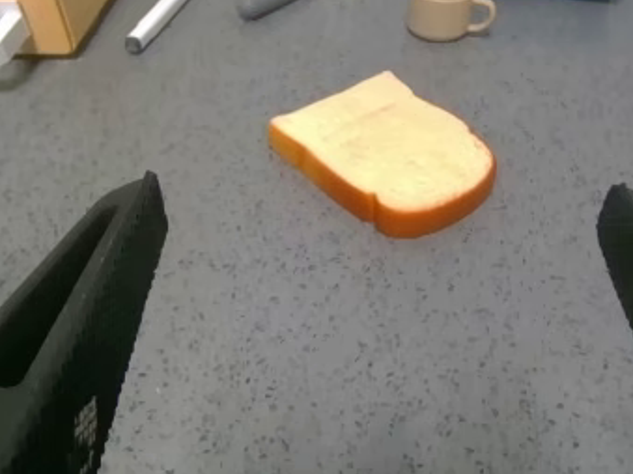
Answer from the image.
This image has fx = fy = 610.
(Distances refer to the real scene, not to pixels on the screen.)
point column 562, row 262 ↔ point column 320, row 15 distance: 33 centimetres
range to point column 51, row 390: 8 centimetres
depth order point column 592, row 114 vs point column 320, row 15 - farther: Point column 320, row 15
